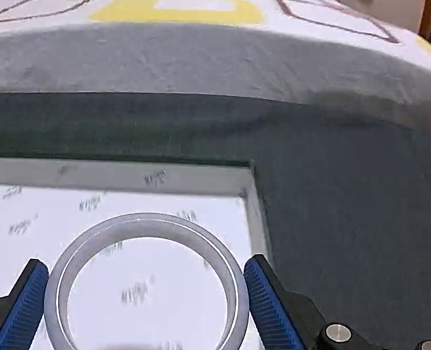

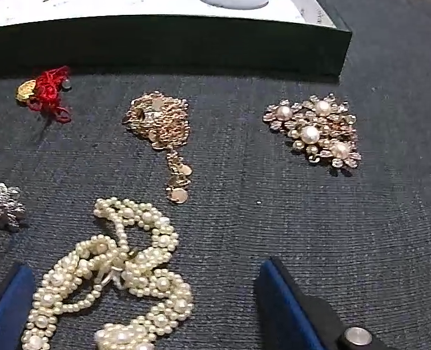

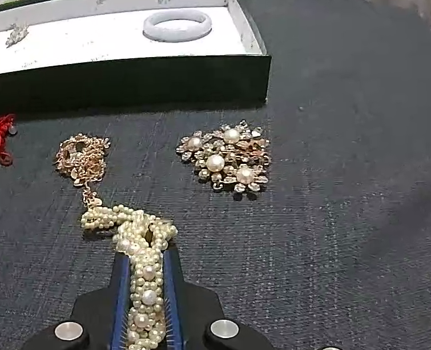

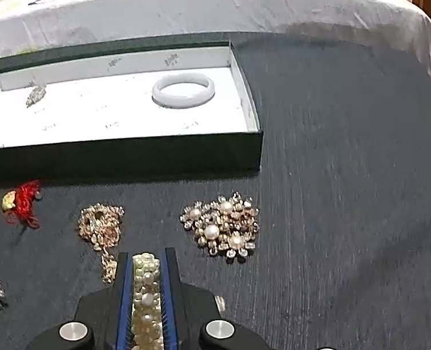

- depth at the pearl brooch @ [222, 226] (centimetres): 21.9
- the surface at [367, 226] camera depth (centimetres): 22.7
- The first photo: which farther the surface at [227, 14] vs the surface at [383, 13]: surface at [383, 13]
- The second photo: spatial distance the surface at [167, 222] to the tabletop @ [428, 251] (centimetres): 11.9
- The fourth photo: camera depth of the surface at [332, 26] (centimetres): 57.1
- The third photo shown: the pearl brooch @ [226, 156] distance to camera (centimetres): 18.5
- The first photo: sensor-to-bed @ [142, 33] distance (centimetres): 42.2
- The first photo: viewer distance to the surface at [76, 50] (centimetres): 43.1
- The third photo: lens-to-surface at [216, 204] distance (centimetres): 17.3
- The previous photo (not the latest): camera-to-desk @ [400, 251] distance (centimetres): 15.4
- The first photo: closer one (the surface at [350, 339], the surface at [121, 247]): surface at [350, 339]
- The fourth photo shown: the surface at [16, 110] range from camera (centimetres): 36.8
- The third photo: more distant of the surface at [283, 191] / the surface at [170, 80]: surface at [170, 80]
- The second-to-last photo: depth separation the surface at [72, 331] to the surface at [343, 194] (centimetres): 10.8
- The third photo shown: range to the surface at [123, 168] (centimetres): 18.9
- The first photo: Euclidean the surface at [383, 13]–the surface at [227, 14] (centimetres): 168.9
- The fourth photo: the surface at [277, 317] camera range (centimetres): 17.8
